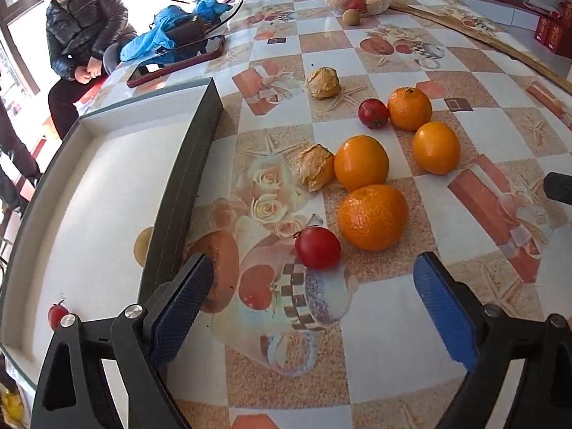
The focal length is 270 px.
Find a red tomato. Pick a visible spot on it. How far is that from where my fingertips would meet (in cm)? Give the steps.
Where the fingertips would meet: pixel (312, 251), depth ≈ 13.1 cm
Red tomato: pixel (317, 247), depth ≈ 13.1 cm
Forward = object depth - fingertip depth = 13.1 - 13.1 = 0.0 cm
Right of the fingertips ≈ 0.2 cm
Down from the fingertips ≈ -0.2 cm
Straight-line distance = √(forward² + right² + down²) = √(0.0² + 0.2² + (-0.2)²) = 0.3 cm
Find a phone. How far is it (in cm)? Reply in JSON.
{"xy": [177, 59], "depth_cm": 32.7}
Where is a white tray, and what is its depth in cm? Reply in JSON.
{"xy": [103, 190], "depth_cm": 19.4}
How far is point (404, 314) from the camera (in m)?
0.122
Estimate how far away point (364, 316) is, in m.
0.124
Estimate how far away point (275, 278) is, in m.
0.141
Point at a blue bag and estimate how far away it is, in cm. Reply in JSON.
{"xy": [168, 26], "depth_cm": 35.1}
